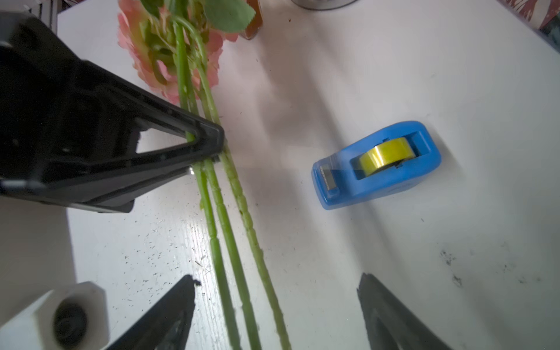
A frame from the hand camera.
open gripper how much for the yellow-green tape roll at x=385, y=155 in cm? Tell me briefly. The yellow-green tape roll at x=385, y=155 measures 2.1 centimetres across.
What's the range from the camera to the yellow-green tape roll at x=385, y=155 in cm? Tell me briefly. Along the camera's viewing axis, the yellow-green tape roll at x=385, y=155 is 17.9 centimetres out.
